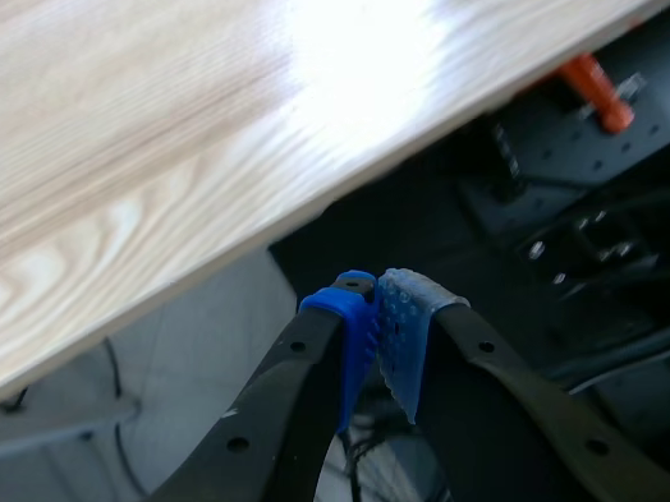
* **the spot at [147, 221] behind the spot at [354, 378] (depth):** 2.6 inches
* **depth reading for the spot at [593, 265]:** 14.8 inches
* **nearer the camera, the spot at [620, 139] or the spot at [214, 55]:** the spot at [214, 55]
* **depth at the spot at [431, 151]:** 17.1 inches
